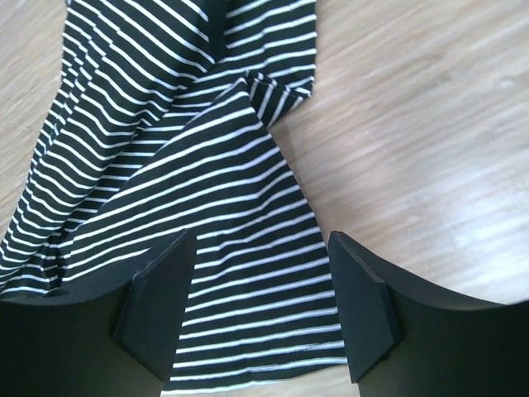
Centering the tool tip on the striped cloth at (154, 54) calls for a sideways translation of 6.4 centimetres to the left.
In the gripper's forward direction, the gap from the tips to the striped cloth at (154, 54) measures 10.8 centimetres.
